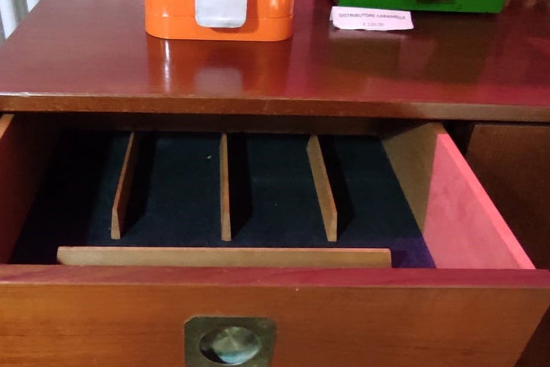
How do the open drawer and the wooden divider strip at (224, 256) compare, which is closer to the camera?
open drawer
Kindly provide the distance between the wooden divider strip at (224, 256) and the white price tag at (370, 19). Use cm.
32.4
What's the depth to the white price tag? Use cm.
80.9
